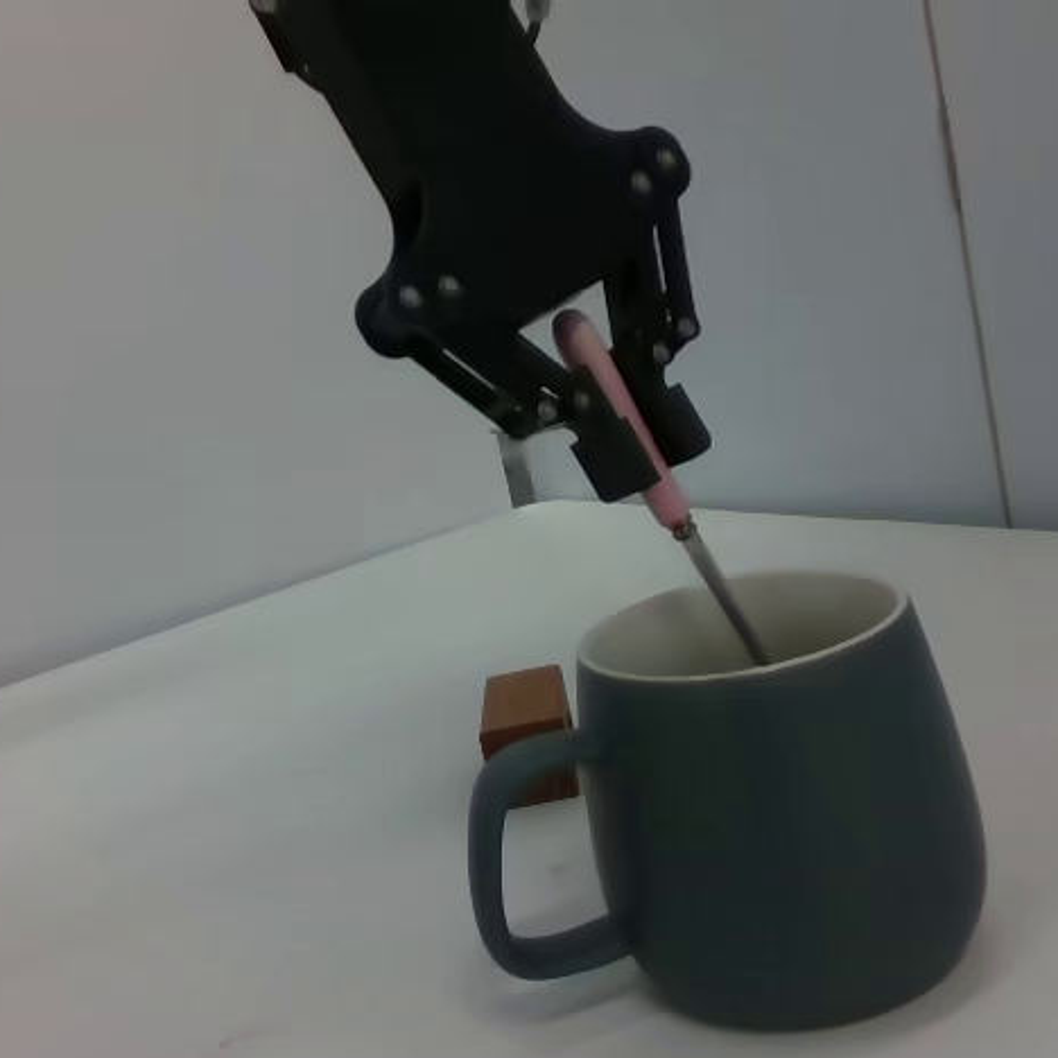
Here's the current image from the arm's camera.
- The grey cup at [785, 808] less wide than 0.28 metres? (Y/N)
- Y.
